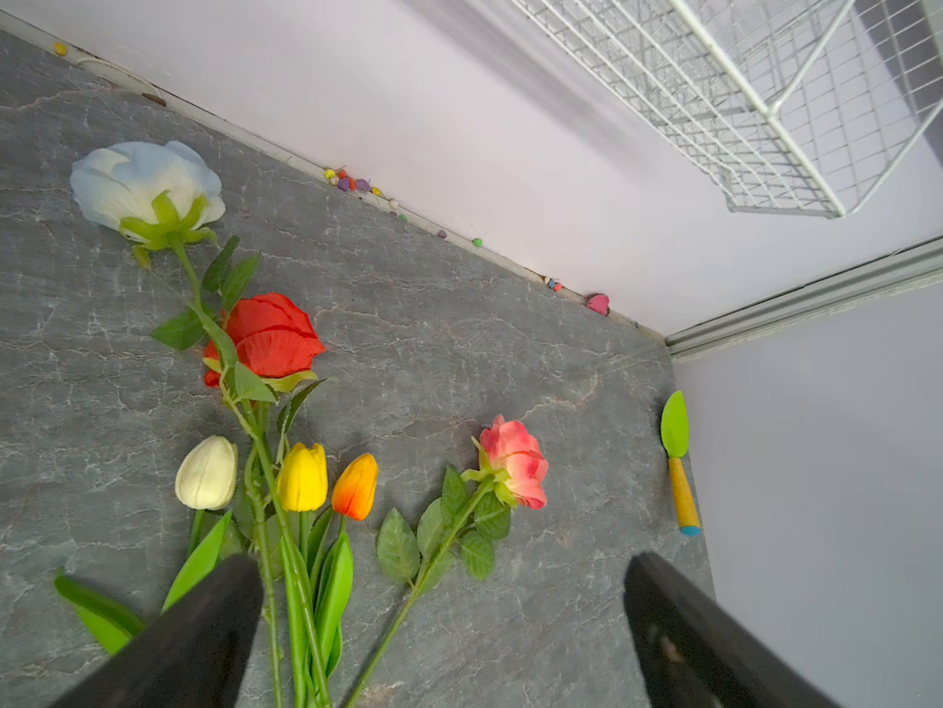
If every pixel's x is replaced by image width minus x, does the orange tulip at <356, 488> then sit to the left or right of the cream tulip at <207, 473>? Left.
To check whether a tray fits between them, you run a ruler from the cream tulip at <207, 473> toward the orange tulip at <356, 488>. Which way in the picture does it point, right or left? Right.
